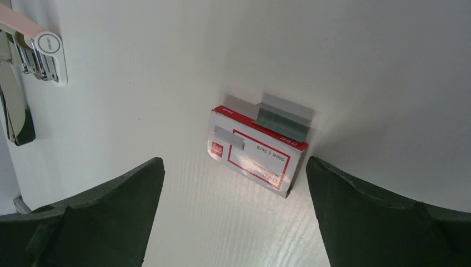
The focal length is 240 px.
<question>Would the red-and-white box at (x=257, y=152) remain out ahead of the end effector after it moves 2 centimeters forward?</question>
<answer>no</answer>
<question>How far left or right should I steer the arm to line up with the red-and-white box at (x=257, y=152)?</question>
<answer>right by 0.6 inches</answer>
